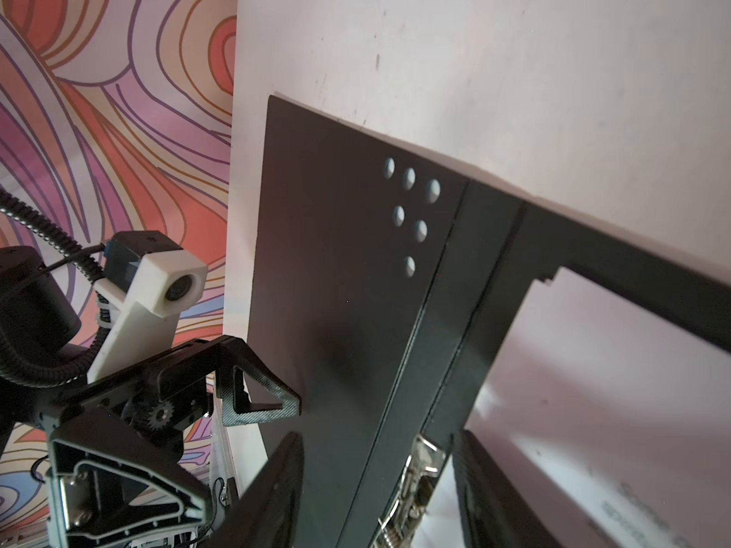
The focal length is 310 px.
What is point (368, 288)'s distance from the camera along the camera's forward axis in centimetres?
15.6

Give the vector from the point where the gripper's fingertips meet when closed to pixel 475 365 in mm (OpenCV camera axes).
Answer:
(36, -21, 9)

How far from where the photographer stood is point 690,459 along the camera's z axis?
0.198 ft

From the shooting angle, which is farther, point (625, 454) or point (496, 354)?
point (496, 354)

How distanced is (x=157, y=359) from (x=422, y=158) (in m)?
0.220

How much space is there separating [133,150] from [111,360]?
35.9 centimetres

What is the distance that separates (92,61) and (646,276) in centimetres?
55.7

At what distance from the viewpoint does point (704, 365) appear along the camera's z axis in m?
0.058

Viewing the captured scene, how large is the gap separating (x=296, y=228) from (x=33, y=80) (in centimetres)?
39.8

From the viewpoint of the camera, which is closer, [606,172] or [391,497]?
[606,172]

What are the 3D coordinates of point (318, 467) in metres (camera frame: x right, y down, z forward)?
(-0.033, 0.128, 0.218)

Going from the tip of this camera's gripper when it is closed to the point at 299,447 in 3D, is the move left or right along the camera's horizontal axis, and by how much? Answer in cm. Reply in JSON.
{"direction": "left", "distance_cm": 2.2}

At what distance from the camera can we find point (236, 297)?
435 mm

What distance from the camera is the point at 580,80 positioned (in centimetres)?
7.4

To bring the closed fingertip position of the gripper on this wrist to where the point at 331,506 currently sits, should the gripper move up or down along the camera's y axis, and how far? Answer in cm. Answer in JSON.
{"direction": "down", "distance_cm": 9.3}

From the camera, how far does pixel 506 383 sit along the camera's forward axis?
94mm

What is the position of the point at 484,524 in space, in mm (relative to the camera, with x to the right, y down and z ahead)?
(28, 55, 71)

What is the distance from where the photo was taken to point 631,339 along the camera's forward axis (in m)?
0.068

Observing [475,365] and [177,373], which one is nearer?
[475,365]

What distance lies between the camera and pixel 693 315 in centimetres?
5.9

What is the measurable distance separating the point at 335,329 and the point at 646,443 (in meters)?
0.146

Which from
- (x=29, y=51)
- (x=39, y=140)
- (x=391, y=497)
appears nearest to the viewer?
(x=391, y=497)

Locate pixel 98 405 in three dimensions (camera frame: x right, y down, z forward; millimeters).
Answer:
(-154, 71, 182)

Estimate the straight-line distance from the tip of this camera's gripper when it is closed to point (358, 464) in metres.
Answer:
0.091

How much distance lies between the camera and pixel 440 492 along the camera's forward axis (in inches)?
4.69

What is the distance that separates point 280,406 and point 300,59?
0.790ft

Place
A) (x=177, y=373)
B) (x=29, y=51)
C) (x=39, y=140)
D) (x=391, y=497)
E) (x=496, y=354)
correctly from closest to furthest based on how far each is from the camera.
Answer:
(x=496, y=354) → (x=391, y=497) → (x=177, y=373) → (x=29, y=51) → (x=39, y=140)
